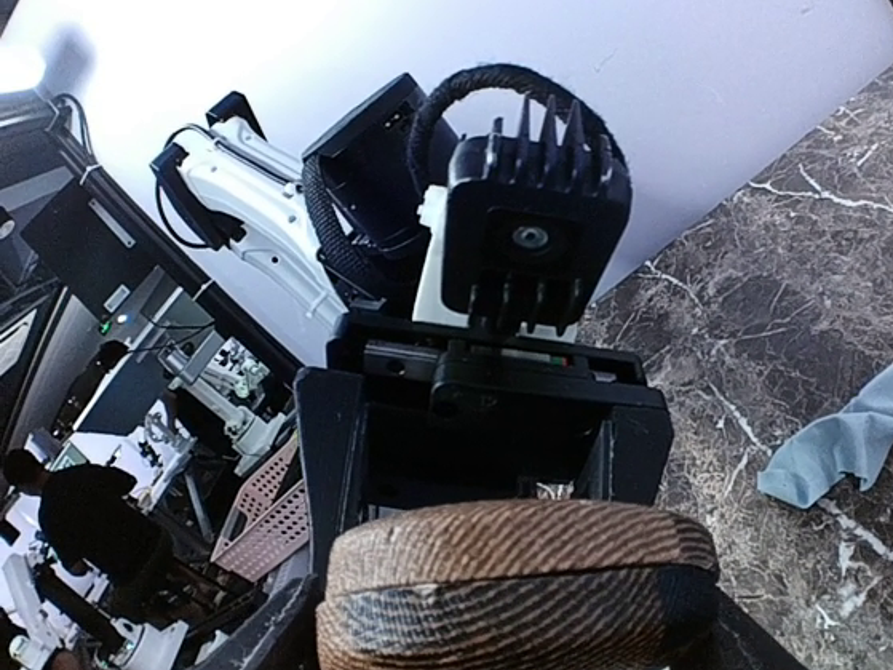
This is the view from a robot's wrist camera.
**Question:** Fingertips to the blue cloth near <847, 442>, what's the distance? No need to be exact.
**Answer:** ~26 centimetres

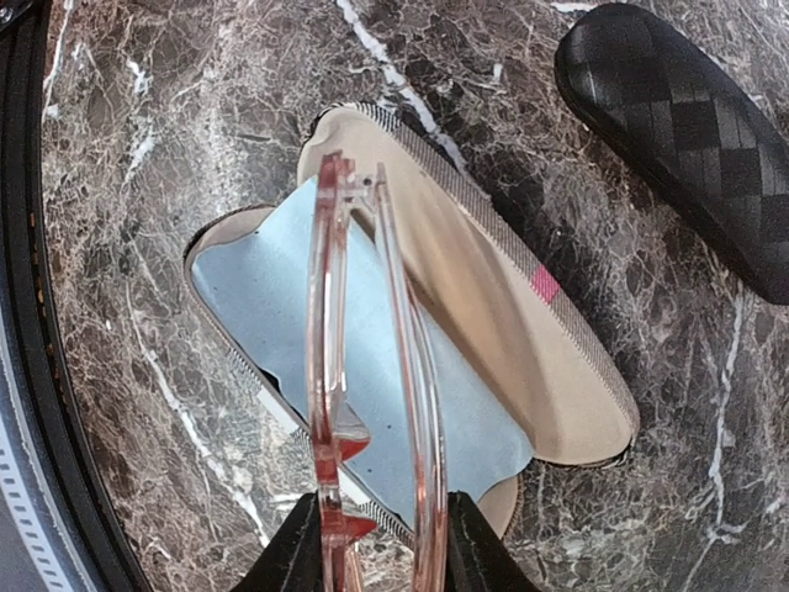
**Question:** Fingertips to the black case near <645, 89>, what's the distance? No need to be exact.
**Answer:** ~17 centimetres

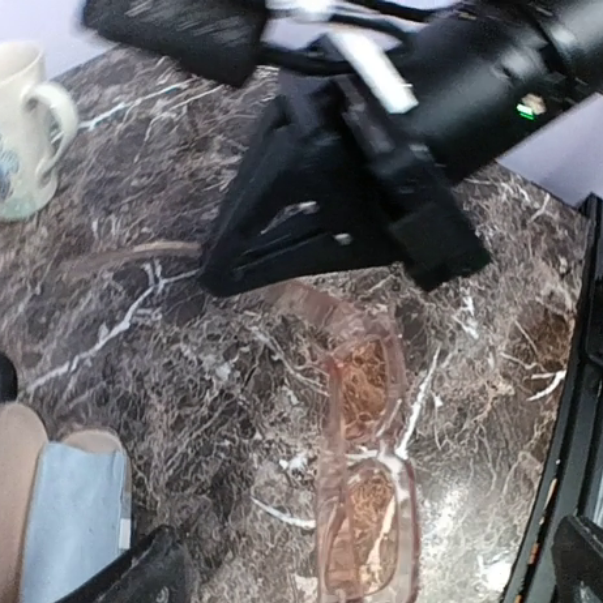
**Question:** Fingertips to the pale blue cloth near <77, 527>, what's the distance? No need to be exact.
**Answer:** ~21 centimetres

